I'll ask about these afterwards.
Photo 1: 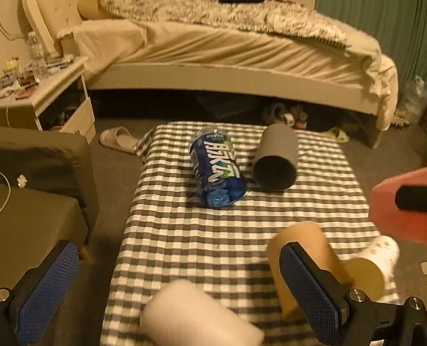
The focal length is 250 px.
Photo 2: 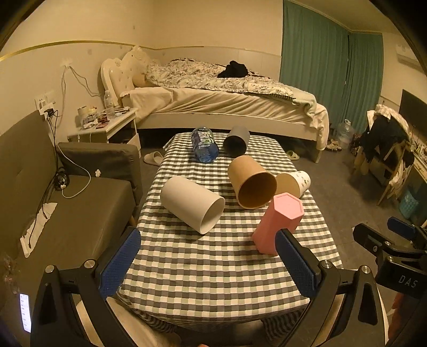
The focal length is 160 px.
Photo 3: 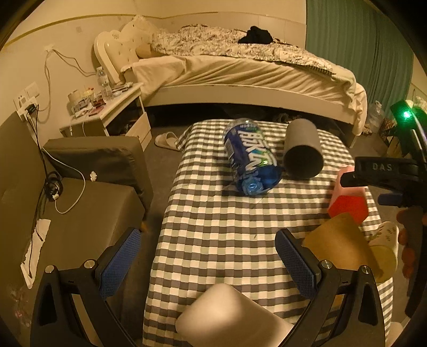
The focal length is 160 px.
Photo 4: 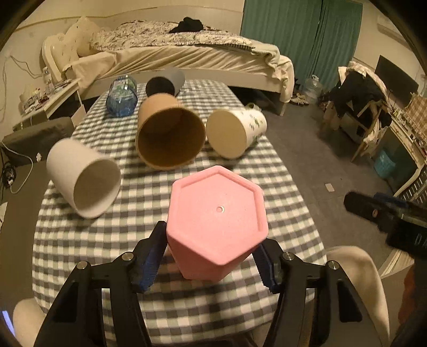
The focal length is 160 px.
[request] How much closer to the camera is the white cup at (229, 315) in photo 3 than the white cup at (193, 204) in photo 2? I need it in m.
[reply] 0.162 metres
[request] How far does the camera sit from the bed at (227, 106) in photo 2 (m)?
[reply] 1.217 metres
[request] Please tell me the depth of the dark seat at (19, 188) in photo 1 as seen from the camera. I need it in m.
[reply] 0.558 metres
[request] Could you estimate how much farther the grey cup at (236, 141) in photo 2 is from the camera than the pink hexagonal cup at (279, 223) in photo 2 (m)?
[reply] 0.252 metres
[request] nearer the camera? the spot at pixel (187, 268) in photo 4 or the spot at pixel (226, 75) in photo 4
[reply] The spot at pixel (187, 268) in photo 4
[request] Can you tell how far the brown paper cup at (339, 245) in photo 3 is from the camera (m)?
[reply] 0.109 metres
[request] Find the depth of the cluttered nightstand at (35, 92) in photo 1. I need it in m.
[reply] 0.676 metres
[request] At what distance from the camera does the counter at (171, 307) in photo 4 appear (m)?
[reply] 0.116 metres
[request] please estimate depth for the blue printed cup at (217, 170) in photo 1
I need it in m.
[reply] 0.311 metres
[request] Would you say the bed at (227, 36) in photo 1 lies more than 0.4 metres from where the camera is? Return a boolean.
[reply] True
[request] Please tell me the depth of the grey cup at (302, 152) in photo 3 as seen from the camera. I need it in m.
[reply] 0.225 metres
